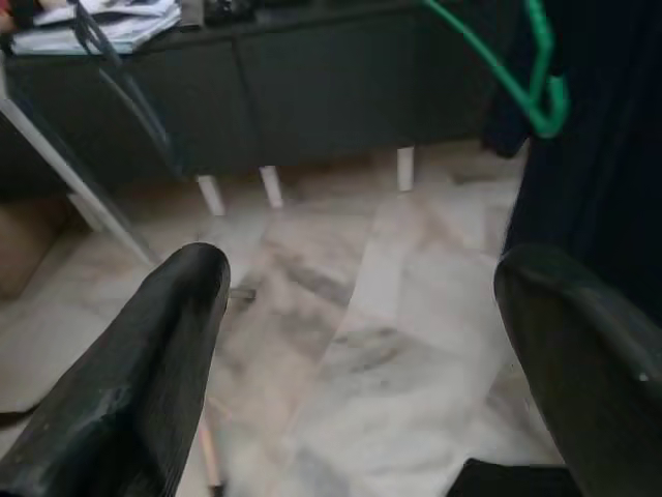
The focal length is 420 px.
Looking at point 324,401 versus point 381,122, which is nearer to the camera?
point 324,401

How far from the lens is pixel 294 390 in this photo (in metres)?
0.826

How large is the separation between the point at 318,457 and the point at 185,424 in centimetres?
73.9

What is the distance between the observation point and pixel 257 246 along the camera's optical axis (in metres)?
1.122

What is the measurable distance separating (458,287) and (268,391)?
477 mm

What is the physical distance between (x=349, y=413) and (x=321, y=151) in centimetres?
59.0

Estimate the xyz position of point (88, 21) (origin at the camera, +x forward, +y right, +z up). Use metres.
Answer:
(0.798, -0.485, 0.449)

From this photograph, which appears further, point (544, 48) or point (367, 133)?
point (367, 133)

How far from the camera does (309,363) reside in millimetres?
862

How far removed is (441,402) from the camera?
0.778 m

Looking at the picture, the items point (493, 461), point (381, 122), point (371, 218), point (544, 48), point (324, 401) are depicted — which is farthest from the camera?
point (371, 218)

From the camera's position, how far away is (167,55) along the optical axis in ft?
2.694

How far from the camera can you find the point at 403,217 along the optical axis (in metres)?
1.137

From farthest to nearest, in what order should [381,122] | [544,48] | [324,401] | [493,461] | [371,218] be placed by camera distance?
1. [371,218]
2. [381,122]
3. [324,401]
4. [493,461]
5. [544,48]

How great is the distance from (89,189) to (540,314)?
49.3cm

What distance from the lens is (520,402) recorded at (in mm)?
761

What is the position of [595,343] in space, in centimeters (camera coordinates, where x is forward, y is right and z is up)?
(6.6, 4.1, -1.5)

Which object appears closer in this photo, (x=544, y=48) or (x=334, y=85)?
(x=544, y=48)

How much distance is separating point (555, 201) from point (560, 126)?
0.091 metres

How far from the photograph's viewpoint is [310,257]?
1072 mm

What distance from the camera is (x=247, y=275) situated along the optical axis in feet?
3.441

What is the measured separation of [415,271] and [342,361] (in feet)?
0.943

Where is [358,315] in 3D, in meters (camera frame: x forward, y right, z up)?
(0.932, 0.050, -0.145)
